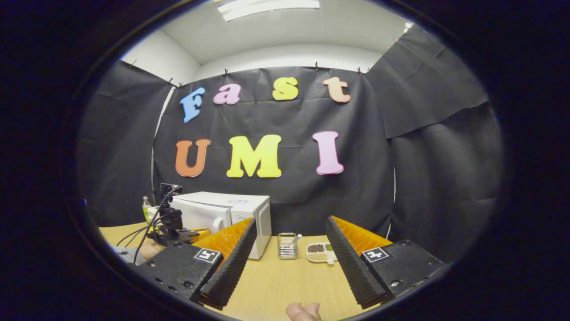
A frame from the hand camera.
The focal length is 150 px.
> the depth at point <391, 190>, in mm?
772 millimeters.
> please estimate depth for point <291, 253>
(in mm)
475 millimeters.
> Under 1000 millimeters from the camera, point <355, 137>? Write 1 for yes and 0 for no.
1
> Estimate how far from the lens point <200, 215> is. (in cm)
41.8 centimeters.
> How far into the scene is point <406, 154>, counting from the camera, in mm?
649 millimeters.
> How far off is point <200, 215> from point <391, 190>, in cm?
109.8 centimeters.
